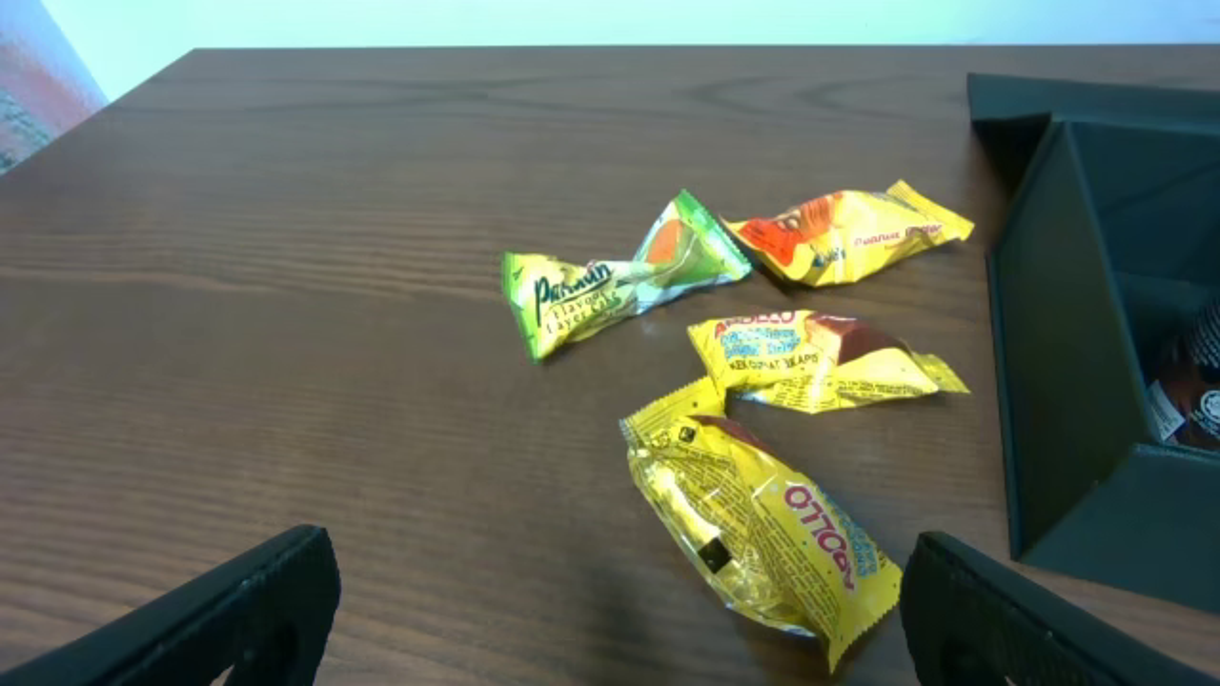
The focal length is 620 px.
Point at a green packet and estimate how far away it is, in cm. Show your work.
Location: (569, 298)
Endpoints: (513, 310), (720, 227)
Apparent size = √((720 − 513)² + (310 − 227)²) = 223 px
Actual size ≈ 11.3 cm
Distance from the camera = focal length × actual size ÷ apparent size = 620 × 11.3 ÷ 223 = 31.4 cm
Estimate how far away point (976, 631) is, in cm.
7.7
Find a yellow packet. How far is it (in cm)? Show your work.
Location: (793, 564)
Endpoints: (637, 412), (862, 634)
Apparent size = √((862 − 637)² + (634 − 412)²) = 316 px
Actual size ≈ 10.5 cm
Distance from the camera = focal length × actual size ÷ apparent size = 620 × 10.5 ÷ 316 = 20.6 cm
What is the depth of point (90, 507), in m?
0.262
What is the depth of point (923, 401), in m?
0.273
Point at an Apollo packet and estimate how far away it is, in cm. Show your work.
Location: (807, 361)
Endpoints: (823, 315), (833, 408)
Apparent size = √((833 − 823)² + (408 − 315)²) = 94 px
Actual size ≈ 4.1 cm
Distance from the camera = focal length × actual size ÷ apparent size = 620 × 4.1 ÷ 94 = 27.0 cm
